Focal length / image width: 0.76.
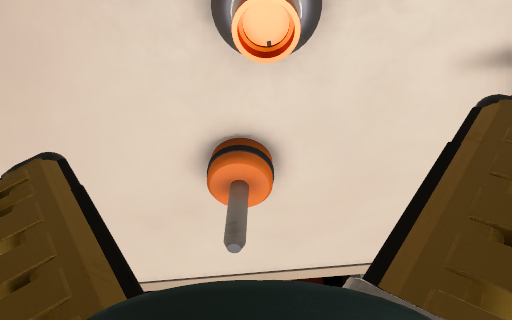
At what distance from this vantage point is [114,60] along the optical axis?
1.581 feet

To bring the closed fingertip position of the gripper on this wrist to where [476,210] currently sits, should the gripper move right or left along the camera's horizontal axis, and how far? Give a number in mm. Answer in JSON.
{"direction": "right", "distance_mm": 37}

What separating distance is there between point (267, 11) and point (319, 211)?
1.173 feet

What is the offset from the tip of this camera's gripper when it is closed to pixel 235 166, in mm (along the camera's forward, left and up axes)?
(391, 29, -6)

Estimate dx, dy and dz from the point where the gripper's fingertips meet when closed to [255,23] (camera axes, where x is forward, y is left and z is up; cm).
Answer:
(25.1, 0.3, 13.1)

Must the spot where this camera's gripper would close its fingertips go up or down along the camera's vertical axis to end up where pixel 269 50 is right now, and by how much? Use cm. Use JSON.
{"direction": "up", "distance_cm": 10.9}

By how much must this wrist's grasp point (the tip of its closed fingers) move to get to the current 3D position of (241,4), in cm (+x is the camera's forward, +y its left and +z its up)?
(22.4, 1.5, 13.8)

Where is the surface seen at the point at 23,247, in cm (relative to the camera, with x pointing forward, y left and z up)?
(8.2, 4.8, -1.8)

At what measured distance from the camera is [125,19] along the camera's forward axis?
17.76 inches

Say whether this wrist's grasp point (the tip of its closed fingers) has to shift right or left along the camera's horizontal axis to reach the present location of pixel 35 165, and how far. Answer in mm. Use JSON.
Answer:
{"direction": "left", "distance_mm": 63}

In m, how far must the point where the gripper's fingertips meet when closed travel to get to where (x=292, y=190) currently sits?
0.491

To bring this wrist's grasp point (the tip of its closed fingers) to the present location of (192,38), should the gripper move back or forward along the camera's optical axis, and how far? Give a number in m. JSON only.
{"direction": "forward", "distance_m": 0.344}

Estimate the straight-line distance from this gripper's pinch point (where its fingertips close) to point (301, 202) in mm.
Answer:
509

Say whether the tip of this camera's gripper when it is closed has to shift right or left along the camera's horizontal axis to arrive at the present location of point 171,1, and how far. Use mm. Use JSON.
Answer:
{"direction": "left", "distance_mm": 97}

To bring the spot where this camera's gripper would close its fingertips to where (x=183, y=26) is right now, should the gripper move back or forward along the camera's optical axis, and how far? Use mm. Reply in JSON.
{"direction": "forward", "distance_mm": 336}

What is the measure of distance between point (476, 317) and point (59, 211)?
0.085m

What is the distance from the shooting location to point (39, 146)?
56.5 cm

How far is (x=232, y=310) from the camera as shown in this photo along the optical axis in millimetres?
43

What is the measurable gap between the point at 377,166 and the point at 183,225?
0.326m

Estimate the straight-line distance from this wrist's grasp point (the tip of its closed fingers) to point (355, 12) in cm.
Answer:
37.9
